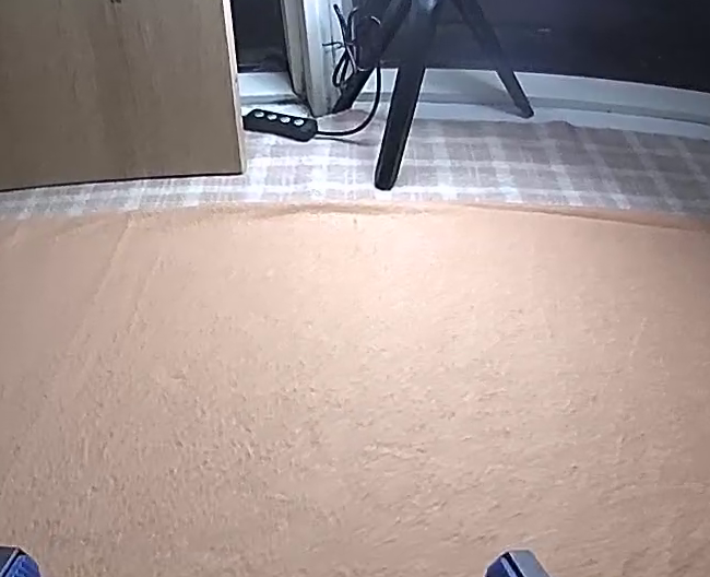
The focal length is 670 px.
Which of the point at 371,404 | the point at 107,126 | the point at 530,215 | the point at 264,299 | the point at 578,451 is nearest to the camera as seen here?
the point at 578,451

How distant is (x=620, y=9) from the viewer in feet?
1.884

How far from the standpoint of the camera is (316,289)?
0.413 m

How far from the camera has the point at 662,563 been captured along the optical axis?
0.872 ft

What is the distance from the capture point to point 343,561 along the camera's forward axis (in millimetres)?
274

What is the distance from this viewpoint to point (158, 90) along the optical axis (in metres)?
0.493

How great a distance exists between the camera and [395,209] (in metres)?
0.475

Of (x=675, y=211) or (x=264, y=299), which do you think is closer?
(x=264, y=299)

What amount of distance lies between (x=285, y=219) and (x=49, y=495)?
0.829 feet

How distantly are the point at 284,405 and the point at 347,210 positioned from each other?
0.593 feet

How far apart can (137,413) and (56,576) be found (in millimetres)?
102

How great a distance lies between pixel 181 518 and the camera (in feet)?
0.954

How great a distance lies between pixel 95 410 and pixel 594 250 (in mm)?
332

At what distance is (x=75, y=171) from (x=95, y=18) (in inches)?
5.30

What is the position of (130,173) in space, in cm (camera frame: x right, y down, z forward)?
(-18.2, -9.8, 52.9)

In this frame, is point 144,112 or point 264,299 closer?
point 264,299

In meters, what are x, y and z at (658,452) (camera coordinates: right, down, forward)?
(0.158, 0.078, 0.313)

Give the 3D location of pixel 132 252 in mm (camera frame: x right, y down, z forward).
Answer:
(-154, -27, 451)

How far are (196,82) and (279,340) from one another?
9.12 inches

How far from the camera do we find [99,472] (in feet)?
1.018

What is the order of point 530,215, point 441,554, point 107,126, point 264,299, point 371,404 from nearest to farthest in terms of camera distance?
point 441,554
point 371,404
point 264,299
point 530,215
point 107,126

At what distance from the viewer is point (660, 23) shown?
22.70 inches

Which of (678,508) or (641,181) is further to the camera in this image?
(641,181)
